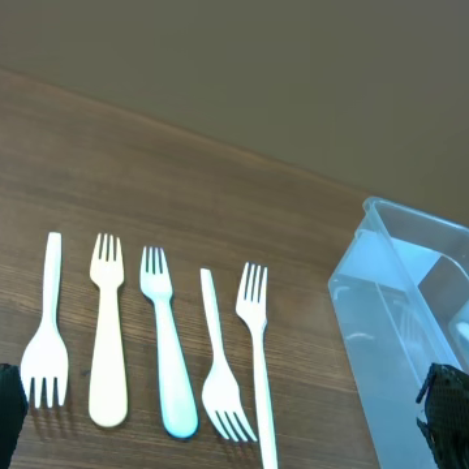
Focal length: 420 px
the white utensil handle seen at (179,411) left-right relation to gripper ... Left
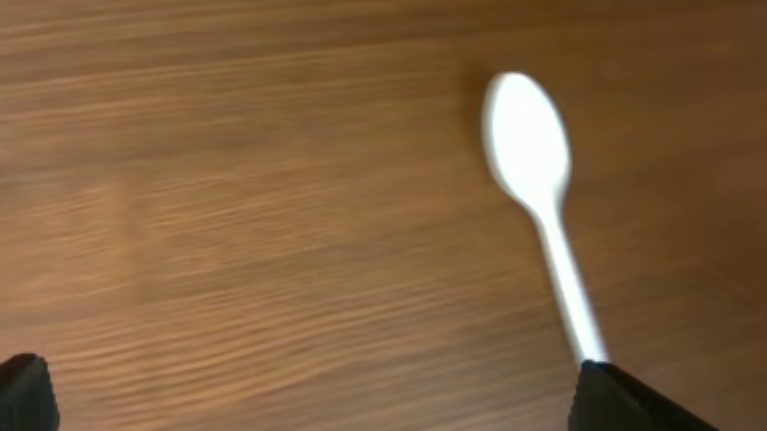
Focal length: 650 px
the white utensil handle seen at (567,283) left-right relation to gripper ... Right
